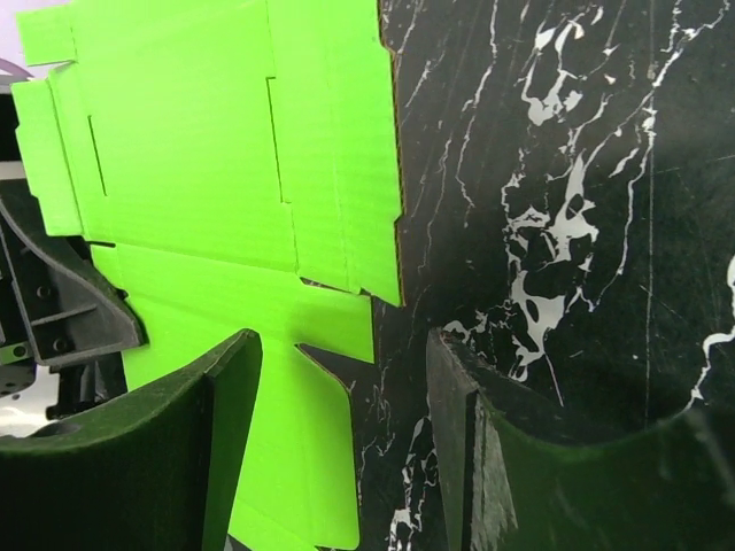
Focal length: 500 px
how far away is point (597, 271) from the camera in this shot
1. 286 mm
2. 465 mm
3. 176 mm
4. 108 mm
3. 176 mm
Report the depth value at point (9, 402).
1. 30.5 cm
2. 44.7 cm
2. 44.7 cm
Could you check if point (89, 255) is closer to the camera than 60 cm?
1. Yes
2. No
1. Yes
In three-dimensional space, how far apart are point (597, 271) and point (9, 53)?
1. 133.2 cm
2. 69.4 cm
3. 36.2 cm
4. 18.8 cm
2. 69.4 cm
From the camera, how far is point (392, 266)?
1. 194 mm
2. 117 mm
2. 117 mm
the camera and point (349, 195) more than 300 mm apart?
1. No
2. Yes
1. No
